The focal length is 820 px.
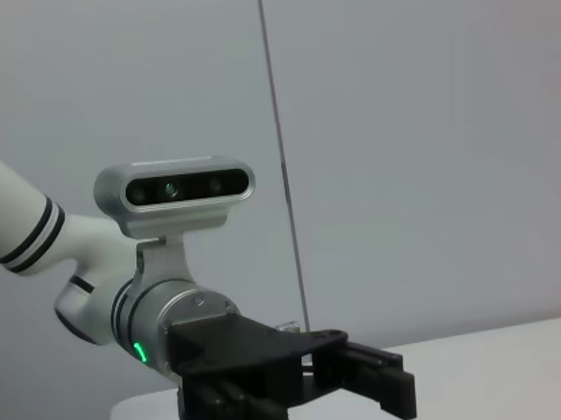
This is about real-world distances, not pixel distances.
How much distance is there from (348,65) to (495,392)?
0.36 meters

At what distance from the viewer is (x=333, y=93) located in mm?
872

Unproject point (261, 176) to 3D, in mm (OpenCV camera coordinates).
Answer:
(-20, -36, 875)

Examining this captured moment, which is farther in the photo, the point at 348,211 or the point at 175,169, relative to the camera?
the point at 348,211

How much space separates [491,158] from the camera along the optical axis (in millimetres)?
905

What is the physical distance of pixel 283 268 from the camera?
2.937 ft

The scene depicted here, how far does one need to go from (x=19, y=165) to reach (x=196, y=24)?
23.4 centimetres

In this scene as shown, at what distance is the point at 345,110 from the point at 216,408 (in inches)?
21.14

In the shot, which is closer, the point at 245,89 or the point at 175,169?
the point at 175,169

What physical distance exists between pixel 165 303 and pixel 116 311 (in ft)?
0.18

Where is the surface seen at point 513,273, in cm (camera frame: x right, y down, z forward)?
(25.7, 7.0, 92.9)

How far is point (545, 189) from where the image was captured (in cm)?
91.7

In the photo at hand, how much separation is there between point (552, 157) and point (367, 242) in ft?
0.72

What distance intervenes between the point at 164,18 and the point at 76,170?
183mm

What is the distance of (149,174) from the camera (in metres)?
0.47

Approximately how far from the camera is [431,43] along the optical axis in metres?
0.88

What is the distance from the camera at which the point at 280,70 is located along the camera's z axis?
0.86m

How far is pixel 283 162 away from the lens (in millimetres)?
877

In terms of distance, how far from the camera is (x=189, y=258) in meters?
0.88

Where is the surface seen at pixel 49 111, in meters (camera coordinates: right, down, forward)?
(-0.238, -0.102, 0.830)

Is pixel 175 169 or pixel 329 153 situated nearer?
pixel 175 169
